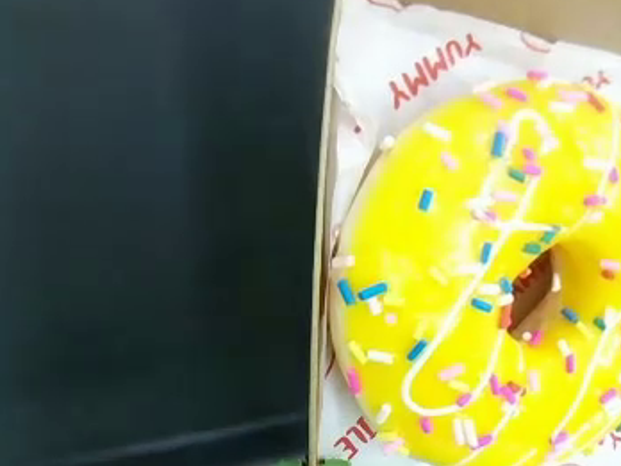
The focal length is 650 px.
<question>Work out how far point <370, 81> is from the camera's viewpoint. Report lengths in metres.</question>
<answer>0.136 metres</answer>
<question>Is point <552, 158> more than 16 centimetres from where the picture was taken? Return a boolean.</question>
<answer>false</answer>
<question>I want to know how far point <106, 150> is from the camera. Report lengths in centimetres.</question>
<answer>24.3 centimetres</answer>
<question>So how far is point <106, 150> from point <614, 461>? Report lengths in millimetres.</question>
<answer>212 millimetres</answer>
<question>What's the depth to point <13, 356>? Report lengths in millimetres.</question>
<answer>236 millimetres</answer>
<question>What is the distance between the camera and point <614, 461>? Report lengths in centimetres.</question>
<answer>17.4 centimetres</answer>
